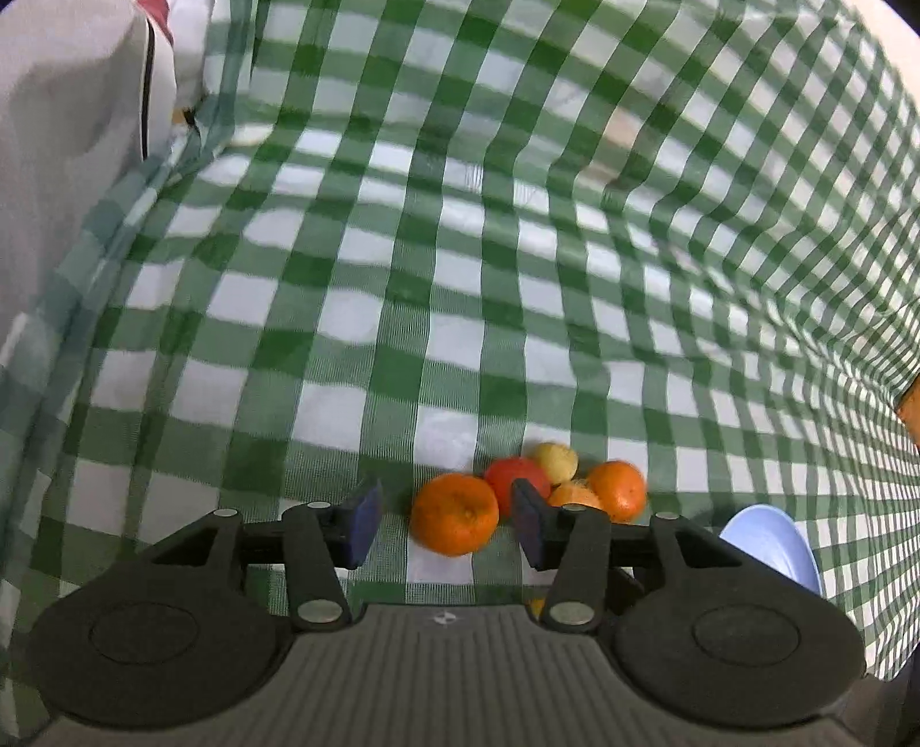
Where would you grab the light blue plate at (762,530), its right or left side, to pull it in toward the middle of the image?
Left
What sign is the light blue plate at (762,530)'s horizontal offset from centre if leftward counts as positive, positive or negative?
Negative
